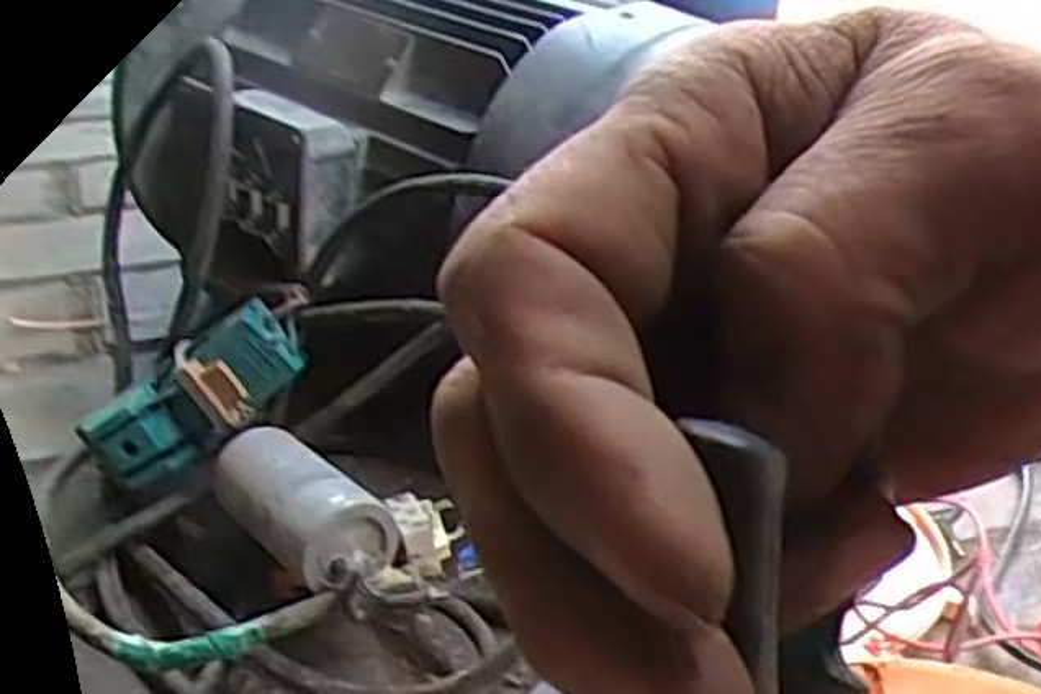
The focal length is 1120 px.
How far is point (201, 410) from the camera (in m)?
0.567
